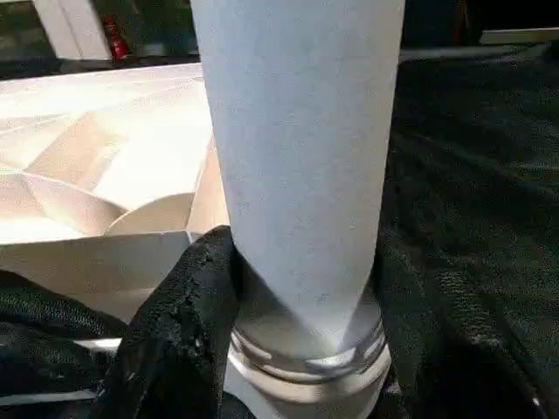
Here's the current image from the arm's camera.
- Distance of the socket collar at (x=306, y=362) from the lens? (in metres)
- 0.082 m
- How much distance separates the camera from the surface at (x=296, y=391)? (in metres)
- 0.084 m
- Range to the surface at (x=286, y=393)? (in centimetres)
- 8.4 cm
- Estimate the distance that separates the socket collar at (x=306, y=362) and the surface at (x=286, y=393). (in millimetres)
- 10 mm
